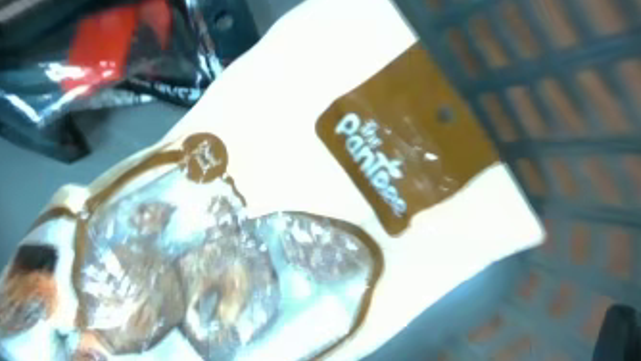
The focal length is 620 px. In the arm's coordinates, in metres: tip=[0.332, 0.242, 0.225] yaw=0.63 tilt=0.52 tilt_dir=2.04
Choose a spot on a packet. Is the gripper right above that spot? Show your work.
Packet: at (256, 250)
Where the gripper would land: (245, 218)
Error right in the picture ≈ 0.005 m
Error up in the picture ≈ -0.015 m
Picture right, in the arm's axes = (cos(yaw), sin(yaw)) = (cos(0.63), sin(0.63)) = (0.808, 0.589)
Picture up, in the arm's axes = (-sin(yaw), cos(yaw)) = (-0.589, 0.808)
Move = error right · picture right + error up · picture up = 0.005 · (0.808, 0.589) + (-0.015) · (-0.589, 0.808) = (0.013, -0.009) m
Goal = tip + move = (0.332, 0.242) + (0.013, -0.009) = (0.345, 0.233) m
Distance to move = √(0.013² + (-0.009)²) = 0.016 m
Lined up (within 0.02 m)? 0.016 < 0.02, so yes
